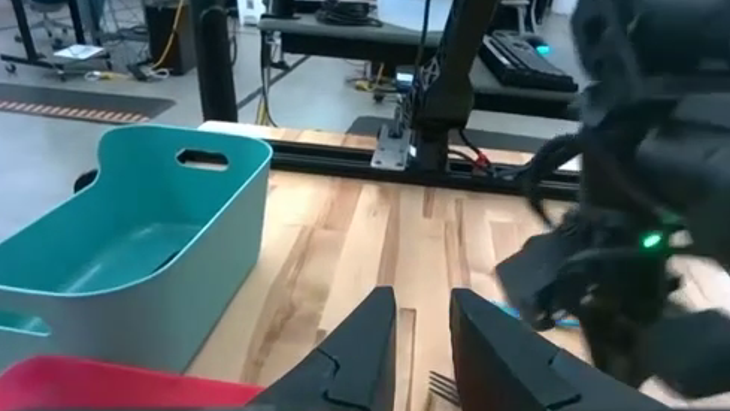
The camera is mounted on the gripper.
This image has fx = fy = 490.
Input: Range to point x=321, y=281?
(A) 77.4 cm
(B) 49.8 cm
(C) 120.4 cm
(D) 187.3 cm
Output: B
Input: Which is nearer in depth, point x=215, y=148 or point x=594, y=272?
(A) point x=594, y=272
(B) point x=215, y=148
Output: A
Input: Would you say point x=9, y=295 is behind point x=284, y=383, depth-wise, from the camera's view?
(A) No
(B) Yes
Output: B
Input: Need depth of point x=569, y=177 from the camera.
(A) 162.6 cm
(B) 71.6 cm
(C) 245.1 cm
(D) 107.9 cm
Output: B
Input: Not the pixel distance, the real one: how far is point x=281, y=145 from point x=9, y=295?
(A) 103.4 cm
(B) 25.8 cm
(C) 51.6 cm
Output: C
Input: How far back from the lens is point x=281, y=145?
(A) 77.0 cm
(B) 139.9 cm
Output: A
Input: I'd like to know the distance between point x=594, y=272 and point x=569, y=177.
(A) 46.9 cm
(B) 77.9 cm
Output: A
